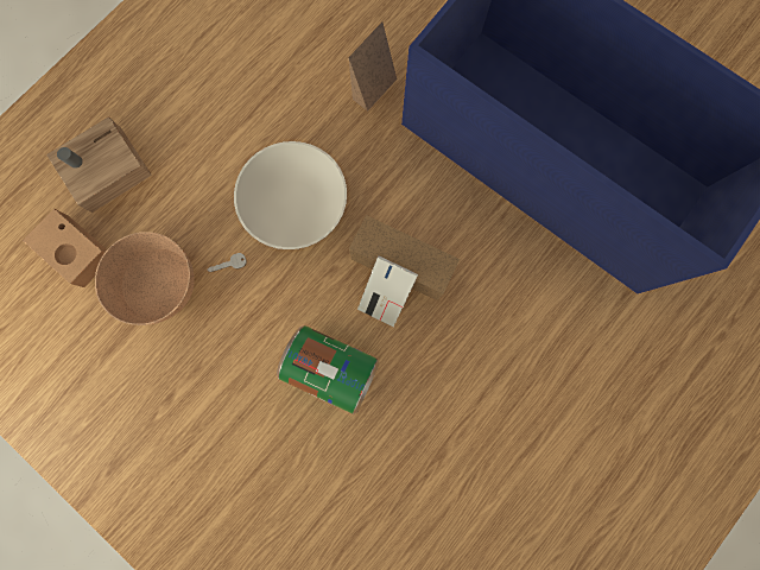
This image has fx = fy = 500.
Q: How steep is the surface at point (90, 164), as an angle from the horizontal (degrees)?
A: 0°
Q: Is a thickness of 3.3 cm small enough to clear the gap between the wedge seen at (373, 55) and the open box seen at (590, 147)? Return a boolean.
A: True
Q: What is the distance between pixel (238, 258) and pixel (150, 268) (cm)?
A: 12.0 cm
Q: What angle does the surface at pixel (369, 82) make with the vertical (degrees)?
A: 16°
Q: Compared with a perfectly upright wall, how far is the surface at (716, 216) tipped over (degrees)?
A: 0°
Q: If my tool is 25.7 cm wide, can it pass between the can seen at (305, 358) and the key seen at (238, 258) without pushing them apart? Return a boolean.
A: False
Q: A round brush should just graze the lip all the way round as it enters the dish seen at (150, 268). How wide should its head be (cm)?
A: 11.7 cm
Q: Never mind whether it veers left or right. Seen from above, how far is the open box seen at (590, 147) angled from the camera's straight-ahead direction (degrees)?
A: 53°
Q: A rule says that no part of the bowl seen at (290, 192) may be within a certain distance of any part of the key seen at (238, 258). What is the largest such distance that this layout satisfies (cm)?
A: 3.8 cm
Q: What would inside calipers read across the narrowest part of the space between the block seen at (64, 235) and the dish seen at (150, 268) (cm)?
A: 1.5 cm
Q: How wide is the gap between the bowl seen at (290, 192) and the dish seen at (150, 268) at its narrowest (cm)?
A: 8.1 cm
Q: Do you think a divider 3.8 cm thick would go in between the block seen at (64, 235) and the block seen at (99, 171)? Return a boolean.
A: False
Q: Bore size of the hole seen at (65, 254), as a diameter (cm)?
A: 2.9 cm
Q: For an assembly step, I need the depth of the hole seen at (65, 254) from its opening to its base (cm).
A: 0.9 cm
